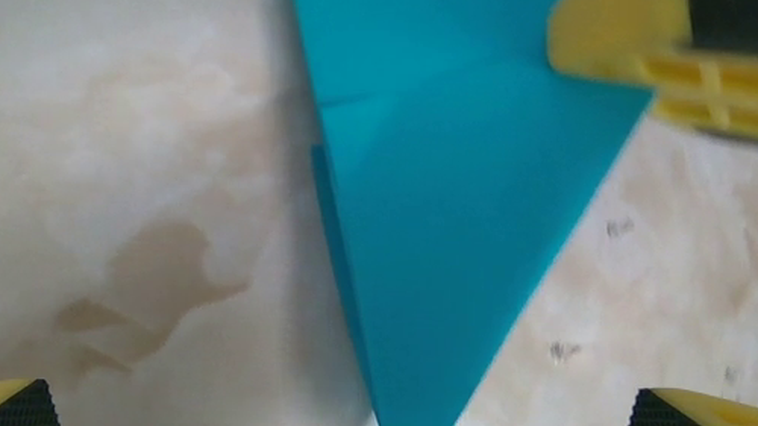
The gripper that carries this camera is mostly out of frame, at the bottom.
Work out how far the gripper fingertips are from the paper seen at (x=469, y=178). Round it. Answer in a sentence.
Measured from the fingertips, the paper seen at (x=469, y=178) is 3 in away.
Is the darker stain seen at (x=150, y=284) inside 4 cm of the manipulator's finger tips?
nope
